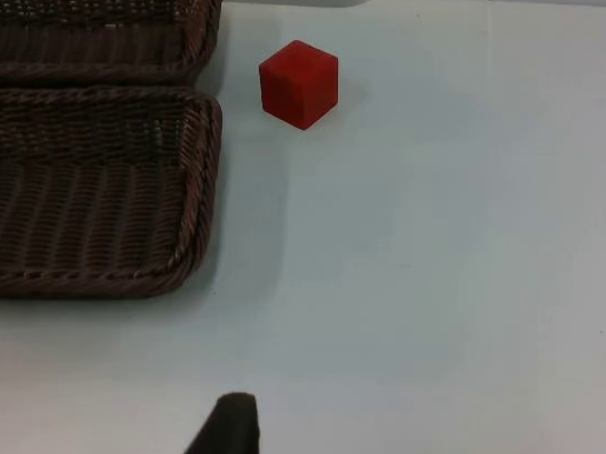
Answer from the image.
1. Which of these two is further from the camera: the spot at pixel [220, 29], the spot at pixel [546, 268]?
spot at pixel [220, 29]
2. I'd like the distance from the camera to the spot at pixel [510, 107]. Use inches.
24.2
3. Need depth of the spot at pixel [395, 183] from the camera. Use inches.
21.7
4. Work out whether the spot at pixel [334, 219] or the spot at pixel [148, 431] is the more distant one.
spot at pixel [334, 219]
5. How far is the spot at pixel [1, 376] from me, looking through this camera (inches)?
17.2
